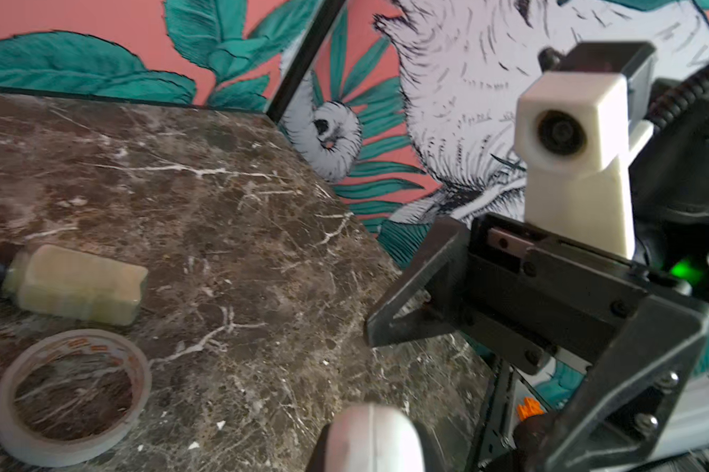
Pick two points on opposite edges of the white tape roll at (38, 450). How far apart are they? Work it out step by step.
Real span: about 9.3 cm
Edge pixels: (57, 334), (85, 460)
Span in the image = sqrt((85 - 57)^2 + (460 - 334)^2) = 129 px
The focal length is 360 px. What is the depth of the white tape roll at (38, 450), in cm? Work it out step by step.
Distance from the camera = focal length * real span / span in the image = 360 * 9.3 / 129 = 26.0 cm
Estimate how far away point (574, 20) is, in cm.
57.7
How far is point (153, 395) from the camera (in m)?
0.318
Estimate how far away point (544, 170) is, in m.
0.146
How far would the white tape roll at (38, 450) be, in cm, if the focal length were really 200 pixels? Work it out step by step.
Distance from the camera = focal length * real span / span in the image = 200 * 9.3 / 129 = 14.4 cm
